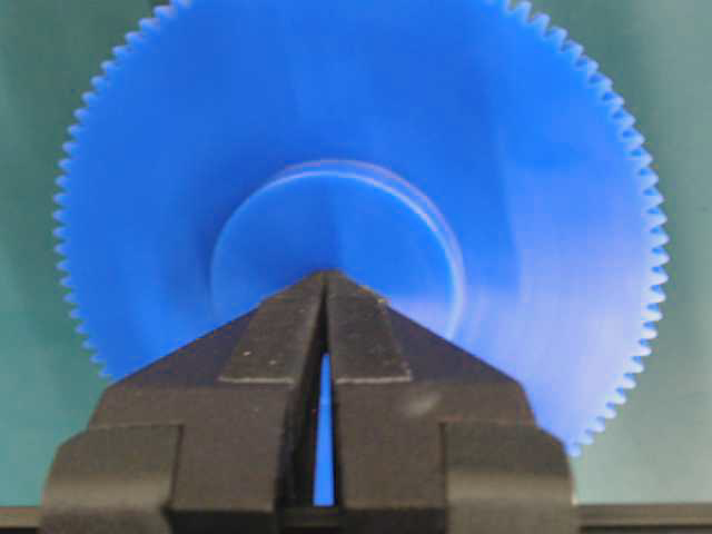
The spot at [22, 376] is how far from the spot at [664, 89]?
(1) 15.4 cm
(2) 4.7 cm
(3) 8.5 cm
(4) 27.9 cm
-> (4) 27.9 cm
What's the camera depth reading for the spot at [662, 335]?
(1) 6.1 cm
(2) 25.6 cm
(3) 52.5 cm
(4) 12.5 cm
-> (2) 25.6 cm
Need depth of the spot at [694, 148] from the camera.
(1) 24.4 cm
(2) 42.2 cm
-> (1) 24.4 cm
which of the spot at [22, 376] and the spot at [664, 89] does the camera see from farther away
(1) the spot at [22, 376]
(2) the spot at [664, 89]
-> (1) the spot at [22, 376]
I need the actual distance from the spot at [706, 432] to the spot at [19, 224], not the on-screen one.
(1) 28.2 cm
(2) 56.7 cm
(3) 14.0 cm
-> (1) 28.2 cm
